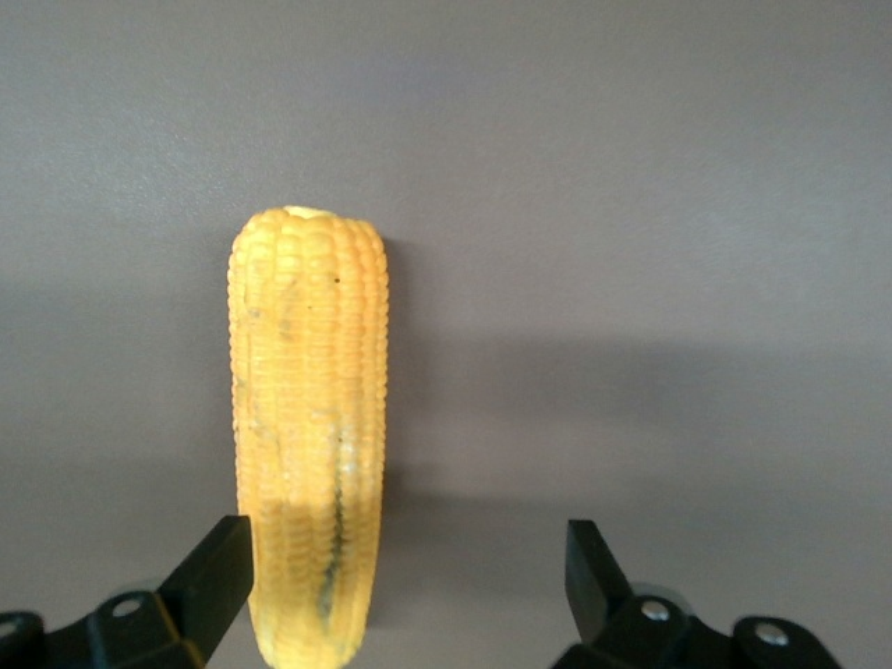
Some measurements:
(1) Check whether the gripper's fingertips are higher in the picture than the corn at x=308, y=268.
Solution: no
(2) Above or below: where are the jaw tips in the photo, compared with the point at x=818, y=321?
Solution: below
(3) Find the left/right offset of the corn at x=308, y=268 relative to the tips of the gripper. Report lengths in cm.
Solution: left 2.8
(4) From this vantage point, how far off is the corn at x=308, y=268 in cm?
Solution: 14.9
